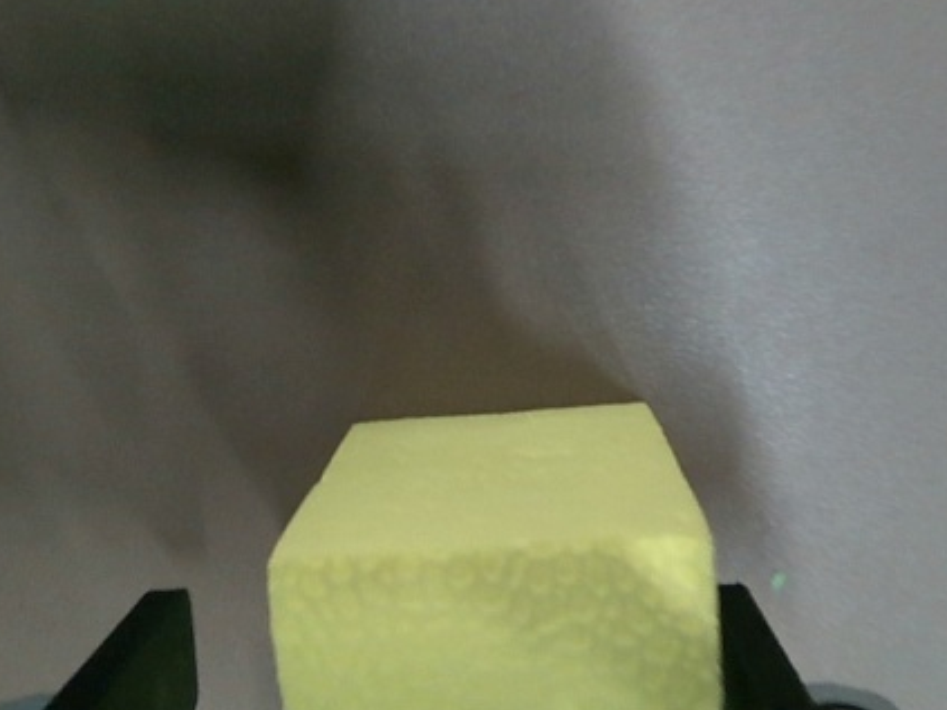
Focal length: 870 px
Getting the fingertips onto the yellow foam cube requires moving 0.009m to the right, 0.029m up and 0.054m back.
